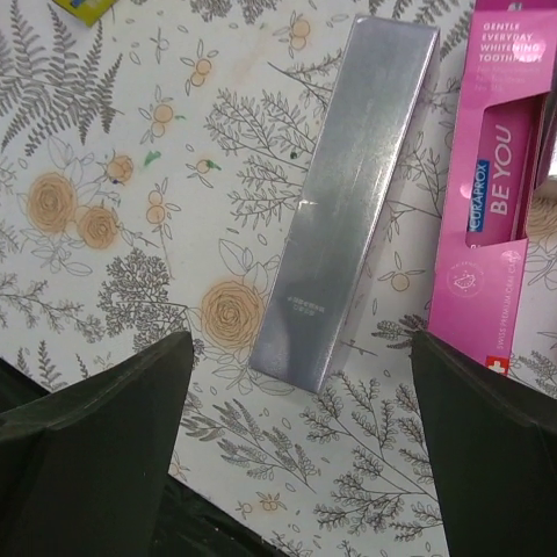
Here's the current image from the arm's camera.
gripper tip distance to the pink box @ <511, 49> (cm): 15.4
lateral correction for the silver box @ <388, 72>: right
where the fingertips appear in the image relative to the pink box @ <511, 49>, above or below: below
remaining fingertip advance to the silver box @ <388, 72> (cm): 11.3
